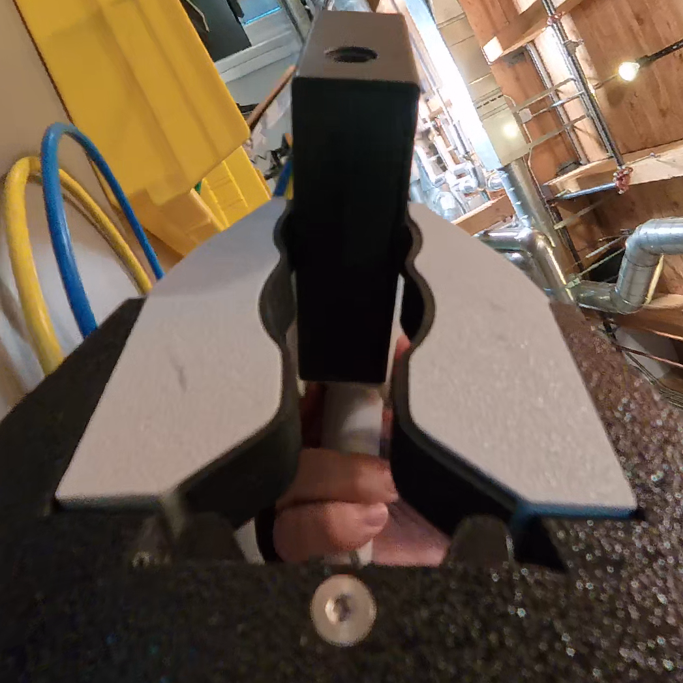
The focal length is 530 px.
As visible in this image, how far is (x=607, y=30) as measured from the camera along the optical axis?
316.8 cm

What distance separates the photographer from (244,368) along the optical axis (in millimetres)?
81

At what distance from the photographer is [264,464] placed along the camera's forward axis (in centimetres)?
7.4

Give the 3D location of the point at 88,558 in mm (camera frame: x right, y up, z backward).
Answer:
(-27, -22, -62)

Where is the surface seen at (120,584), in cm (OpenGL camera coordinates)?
(-2.1, -2.3, -5.7)

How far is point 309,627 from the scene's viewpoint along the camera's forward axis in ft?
0.177

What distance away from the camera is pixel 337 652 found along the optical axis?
0.053m

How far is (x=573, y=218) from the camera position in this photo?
13.416 feet

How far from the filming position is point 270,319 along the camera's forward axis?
0.315ft

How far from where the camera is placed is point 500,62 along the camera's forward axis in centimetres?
406.1

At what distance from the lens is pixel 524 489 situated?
6.7 cm

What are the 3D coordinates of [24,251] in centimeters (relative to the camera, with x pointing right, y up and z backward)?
(-10.2, 3.1, -16.8)
